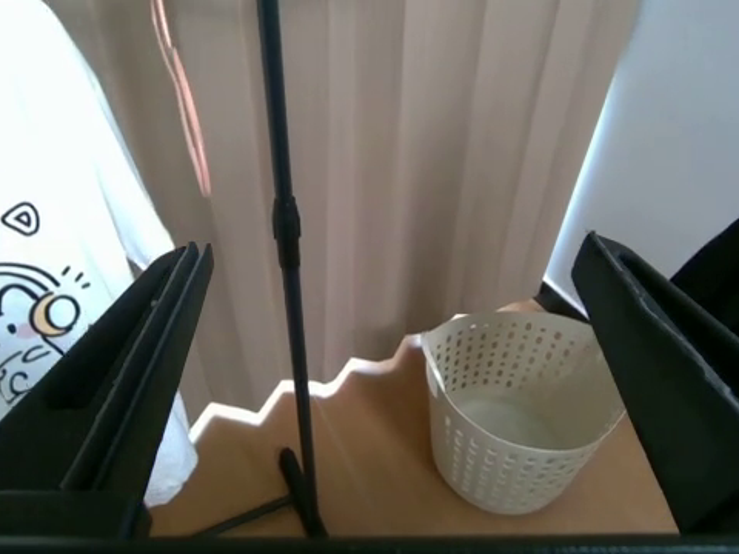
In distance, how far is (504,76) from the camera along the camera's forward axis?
1.089m

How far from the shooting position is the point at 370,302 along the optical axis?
1305 millimetres

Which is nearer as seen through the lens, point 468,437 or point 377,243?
point 468,437

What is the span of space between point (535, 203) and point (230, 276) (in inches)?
33.08

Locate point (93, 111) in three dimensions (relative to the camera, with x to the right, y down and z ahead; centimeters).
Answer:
(-31.4, -18.8, 55.8)

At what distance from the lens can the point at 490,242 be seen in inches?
54.59

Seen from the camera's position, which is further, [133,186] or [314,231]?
[314,231]

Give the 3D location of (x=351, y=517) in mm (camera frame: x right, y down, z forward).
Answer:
(-42, 542, 1128)

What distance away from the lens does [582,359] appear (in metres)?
1.184

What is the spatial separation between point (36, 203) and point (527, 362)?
1100 mm

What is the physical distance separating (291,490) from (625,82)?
1.257 meters

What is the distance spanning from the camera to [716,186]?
1.096m

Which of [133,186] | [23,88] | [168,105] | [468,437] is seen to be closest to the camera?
[23,88]

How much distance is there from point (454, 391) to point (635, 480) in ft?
1.535

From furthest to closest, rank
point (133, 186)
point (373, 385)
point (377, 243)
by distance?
point (373, 385), point (377, 243), point (133, 186)

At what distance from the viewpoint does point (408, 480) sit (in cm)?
120.4

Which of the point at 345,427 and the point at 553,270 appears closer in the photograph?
the point at 345,427

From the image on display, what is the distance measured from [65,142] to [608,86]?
121.4cm

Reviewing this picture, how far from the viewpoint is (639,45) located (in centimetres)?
118.3

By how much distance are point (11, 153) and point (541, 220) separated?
49.90 inches

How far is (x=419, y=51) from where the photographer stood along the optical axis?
95.4cm

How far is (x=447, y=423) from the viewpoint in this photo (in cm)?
101.8

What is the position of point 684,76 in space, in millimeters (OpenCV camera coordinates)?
(681, -436, 1104)
